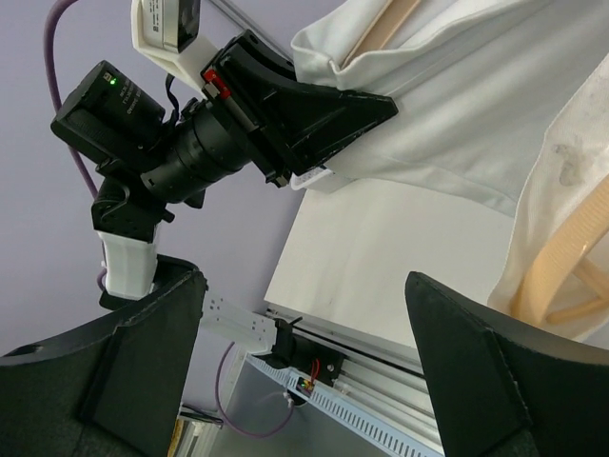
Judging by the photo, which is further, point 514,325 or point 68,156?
point 68,156

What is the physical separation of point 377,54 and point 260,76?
0.07 m

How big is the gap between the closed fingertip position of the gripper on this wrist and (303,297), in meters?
0.80

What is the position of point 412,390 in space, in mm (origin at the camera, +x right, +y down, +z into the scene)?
(171, 260, 609)

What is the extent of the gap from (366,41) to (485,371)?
0.22 meters

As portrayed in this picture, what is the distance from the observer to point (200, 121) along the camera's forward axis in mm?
278

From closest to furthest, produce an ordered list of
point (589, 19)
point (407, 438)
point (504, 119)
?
1. point (589, 19)
2. point (504, 119)
3. point (407, 438)

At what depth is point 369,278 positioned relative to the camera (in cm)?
79.0

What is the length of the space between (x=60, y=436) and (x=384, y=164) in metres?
0.25

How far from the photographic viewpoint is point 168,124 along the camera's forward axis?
0.973 ft

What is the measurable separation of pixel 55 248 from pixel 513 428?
0.93 meters

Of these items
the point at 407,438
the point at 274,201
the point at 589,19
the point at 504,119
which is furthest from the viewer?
the point at 274,201

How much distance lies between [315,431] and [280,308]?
0.35 meters

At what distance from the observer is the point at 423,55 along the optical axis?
219 millimetres

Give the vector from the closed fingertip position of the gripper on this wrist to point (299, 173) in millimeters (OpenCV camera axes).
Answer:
(-5, -64, 133)

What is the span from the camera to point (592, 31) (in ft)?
0.68

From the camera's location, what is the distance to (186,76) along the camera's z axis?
0.24 metres

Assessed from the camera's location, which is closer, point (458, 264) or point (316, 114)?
point (316, 114)

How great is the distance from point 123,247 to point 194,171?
0.493ft

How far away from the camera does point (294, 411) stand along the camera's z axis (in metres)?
0.79

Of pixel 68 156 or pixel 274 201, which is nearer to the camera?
pixel 68 156

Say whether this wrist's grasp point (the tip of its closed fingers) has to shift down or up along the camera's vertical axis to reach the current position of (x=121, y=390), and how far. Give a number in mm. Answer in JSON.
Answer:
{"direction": "down", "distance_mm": 17}

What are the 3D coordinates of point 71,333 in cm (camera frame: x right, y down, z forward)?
(-5.6, 2.4, 8.8)

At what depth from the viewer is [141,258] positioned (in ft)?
1.35

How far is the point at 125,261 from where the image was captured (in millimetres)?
415

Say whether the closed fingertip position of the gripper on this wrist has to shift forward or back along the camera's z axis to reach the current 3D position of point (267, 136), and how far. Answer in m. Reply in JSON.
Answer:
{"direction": "forward", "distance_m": 0.116}

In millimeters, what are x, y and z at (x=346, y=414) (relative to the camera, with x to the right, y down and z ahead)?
(71, 336, 685)
